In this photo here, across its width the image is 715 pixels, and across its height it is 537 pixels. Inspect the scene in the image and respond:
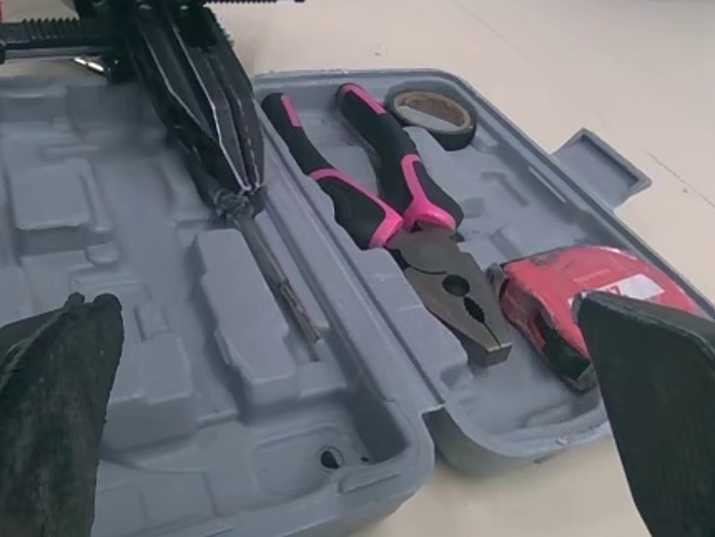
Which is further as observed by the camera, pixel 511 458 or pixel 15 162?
pixel 15 162

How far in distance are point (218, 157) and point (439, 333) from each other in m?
0.09

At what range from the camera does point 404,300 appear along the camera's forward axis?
0.20 metres

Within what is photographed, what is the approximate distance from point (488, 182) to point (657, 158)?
0.431 feet

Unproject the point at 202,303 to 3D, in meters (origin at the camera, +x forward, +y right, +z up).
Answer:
(0.183, -0.044, -0.010)

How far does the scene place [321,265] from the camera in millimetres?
200

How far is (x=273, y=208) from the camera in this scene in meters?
0.22

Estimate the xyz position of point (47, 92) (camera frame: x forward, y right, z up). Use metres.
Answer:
(0.234, -0.115, 0.065)

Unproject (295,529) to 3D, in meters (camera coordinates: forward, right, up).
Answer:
(0.138, -0.013, -0.054)

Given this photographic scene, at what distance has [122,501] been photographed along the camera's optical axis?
143mm

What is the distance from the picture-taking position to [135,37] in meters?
0.22

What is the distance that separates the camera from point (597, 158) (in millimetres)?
286

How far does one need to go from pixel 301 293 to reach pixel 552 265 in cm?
9.2

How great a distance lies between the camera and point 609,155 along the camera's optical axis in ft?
0.92

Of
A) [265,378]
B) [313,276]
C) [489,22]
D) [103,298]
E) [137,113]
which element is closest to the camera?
[103,298]

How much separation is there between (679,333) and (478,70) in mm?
339

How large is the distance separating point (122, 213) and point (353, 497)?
0.381ft

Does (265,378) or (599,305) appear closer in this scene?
(599,305)

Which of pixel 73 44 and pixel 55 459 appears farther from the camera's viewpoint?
pixel 73 44

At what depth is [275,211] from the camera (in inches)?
8.55

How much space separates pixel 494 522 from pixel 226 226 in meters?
0.12

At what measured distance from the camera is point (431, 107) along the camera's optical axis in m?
0.31

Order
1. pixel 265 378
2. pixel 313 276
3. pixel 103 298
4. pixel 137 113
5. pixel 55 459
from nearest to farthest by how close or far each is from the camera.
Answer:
pixel 55 459
pixel 103 298
pixel 265 378
pixel 313 276
pixel 137 113
